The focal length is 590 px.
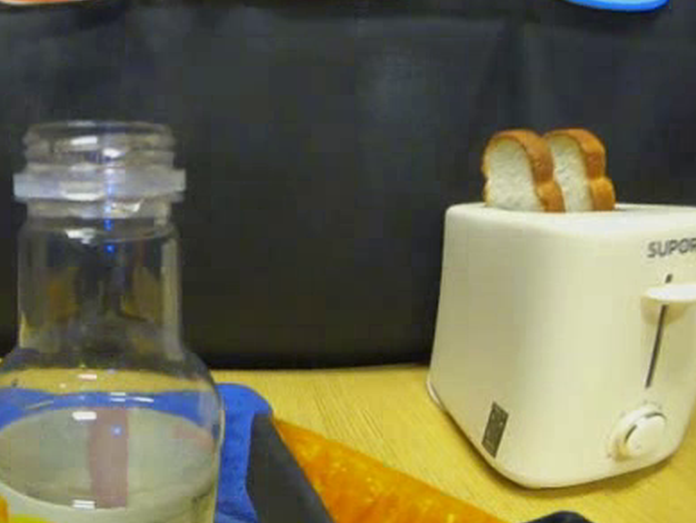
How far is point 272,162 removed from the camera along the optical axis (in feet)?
1.61

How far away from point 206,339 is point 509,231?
304 mm

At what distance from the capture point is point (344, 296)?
1.781 feet

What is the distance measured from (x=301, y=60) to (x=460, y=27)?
165 mm

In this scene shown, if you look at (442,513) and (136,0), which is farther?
(136,0)

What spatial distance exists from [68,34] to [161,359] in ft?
1.38

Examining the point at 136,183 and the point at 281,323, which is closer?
the point at 136,183

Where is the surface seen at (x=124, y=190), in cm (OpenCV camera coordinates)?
(-5.3, -1.9, 12.6)

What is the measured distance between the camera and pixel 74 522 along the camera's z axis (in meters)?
0.12

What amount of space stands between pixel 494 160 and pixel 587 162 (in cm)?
7.8

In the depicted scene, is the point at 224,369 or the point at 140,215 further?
the point at 224,369

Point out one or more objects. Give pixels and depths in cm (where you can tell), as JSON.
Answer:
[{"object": "clear water bottle", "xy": [102, 454]}, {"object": "white toaster", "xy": [578, 339], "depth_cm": 29.8}]

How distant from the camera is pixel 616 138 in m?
0.57

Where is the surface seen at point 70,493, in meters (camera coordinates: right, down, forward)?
(-0.061, 0.068, 0.118)

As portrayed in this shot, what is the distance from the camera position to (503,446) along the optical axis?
33.1 cm

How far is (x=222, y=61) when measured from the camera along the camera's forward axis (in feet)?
1.50

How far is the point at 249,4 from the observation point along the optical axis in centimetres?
44.7

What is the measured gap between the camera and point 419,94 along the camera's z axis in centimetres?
50.6
